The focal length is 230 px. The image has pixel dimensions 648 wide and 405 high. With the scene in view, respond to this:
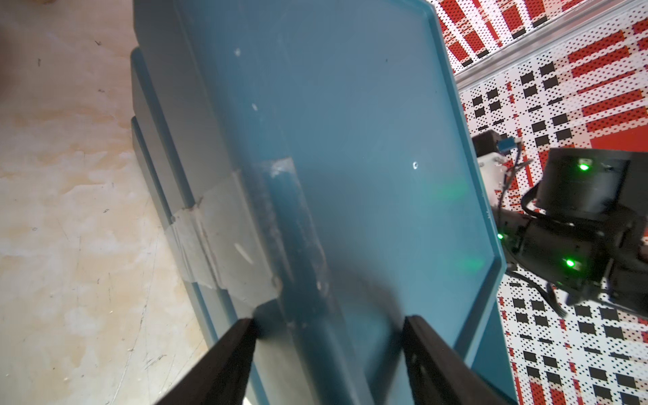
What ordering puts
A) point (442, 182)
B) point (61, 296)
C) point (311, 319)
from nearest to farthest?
point (311, 319) → point (442, 182) → point (61, 296)

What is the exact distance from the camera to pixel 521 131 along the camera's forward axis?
55.1 cm

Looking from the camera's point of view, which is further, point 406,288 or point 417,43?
point 417,43

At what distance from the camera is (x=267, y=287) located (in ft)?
0.217

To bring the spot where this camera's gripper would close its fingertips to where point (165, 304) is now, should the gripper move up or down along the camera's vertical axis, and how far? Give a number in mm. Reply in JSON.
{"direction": "down", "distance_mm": 43}

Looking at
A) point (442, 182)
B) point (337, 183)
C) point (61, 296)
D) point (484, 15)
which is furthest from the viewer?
point (484, 15)

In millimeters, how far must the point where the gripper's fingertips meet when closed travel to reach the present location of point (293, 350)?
32

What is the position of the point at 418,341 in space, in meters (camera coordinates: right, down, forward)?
(0.034, 0.048, 0.081)

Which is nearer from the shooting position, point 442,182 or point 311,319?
point 311,319

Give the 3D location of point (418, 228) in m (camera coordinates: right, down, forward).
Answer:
(0.050, 0.014, 0.121)

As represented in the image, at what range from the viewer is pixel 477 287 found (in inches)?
6.24

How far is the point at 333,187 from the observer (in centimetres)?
8.4

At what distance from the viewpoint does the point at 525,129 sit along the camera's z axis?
1.789 feet

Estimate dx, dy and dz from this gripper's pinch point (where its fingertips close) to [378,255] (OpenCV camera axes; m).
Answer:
(0.023, -0.028, 0.000)

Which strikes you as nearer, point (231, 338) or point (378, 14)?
point (231, 338)

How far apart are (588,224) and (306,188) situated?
0.291 metres

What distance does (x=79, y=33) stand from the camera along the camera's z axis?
8.08 inches

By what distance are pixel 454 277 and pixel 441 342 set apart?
74 mm

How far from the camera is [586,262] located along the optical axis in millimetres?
210

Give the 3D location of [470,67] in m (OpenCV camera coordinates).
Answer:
(0.383, -0.325, 0.593)

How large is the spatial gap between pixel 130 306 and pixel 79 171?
0.118m

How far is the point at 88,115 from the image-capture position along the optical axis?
7.92 inches

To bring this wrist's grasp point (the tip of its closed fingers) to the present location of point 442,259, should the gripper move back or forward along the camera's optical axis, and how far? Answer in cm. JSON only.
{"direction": "forward", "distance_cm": 3.8}

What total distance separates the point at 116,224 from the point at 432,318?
0.259 m

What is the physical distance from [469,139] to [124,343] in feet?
1.095

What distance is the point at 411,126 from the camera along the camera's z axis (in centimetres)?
13.4
